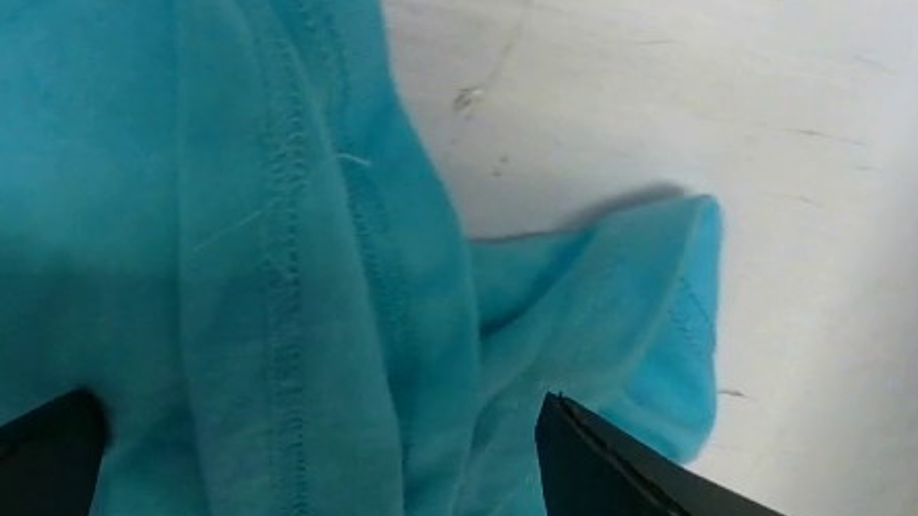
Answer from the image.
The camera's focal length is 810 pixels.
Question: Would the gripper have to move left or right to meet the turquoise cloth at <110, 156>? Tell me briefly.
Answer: Left, no doubt.

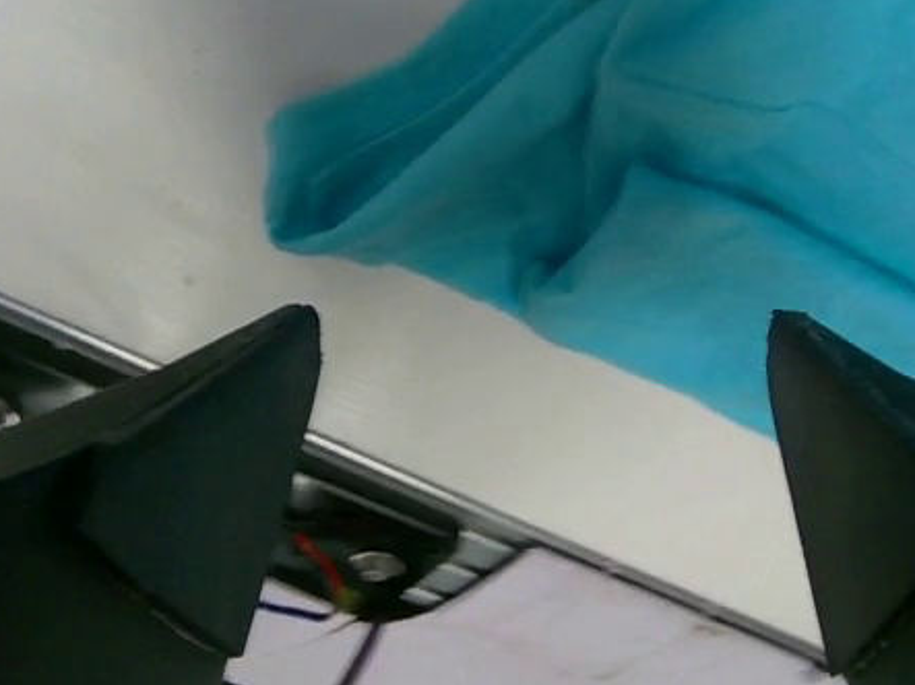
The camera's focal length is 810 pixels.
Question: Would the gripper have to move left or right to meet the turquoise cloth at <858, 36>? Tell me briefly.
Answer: Right, no doubt.

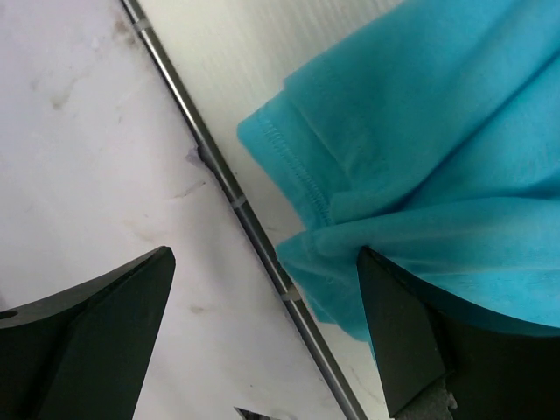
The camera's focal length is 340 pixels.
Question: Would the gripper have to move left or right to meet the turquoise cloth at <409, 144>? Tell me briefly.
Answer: Right, no doubt.

